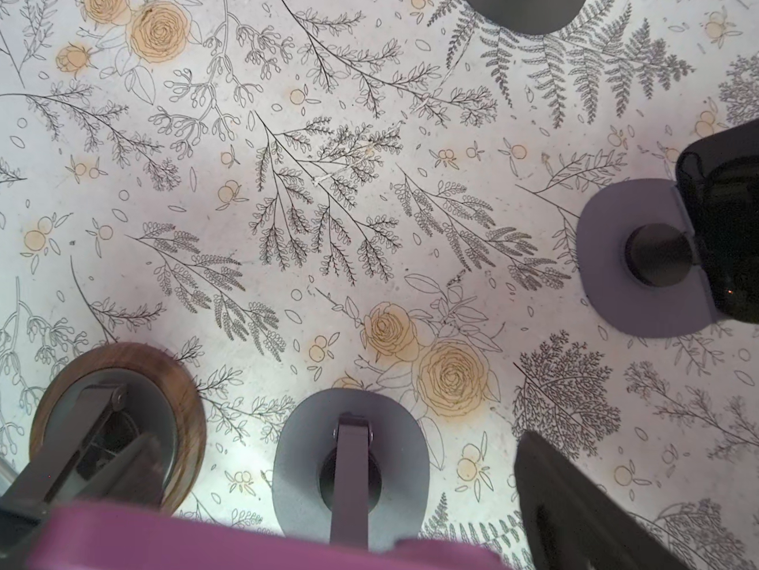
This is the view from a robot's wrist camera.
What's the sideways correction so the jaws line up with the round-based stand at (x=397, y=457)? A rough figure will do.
right by 3 centimetres
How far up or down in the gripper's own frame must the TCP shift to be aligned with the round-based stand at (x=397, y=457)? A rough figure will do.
down by 10 centimetres
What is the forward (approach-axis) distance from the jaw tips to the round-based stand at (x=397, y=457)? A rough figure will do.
8 centimetres
